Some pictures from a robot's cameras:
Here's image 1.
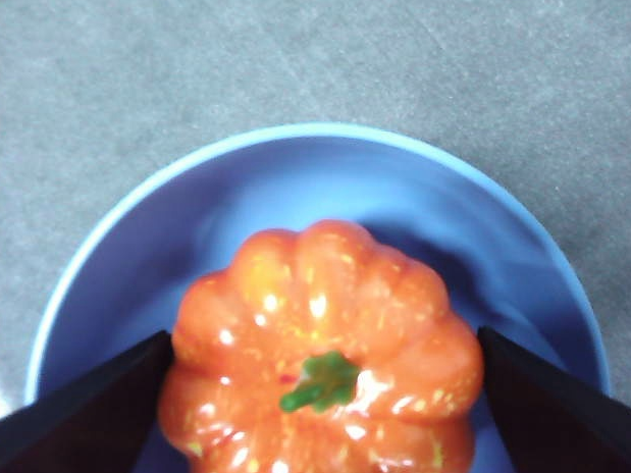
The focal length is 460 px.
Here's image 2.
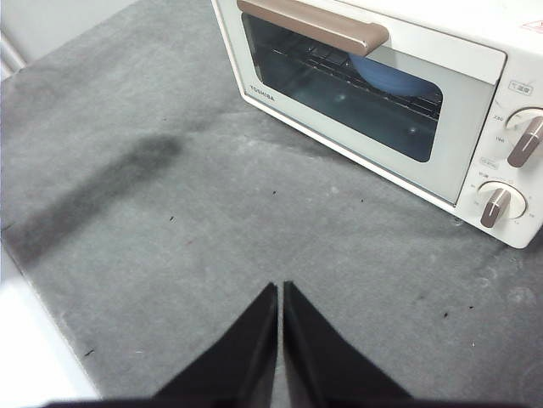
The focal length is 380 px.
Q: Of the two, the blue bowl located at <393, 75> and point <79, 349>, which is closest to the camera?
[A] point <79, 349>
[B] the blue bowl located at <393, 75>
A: [B] the blue bowl located at <393, 75>
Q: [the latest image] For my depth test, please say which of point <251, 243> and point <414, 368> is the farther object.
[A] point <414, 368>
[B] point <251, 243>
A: [B] point <251, 243>
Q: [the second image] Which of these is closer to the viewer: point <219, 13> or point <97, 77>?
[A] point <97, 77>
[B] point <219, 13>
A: [B] point <219, 13>
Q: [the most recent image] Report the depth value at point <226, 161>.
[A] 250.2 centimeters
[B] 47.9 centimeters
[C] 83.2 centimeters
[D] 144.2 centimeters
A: [B] 47.9 centimeters
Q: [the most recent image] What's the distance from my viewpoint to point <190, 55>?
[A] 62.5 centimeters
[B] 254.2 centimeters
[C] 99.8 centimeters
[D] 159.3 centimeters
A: [A] 62.5 centimeters
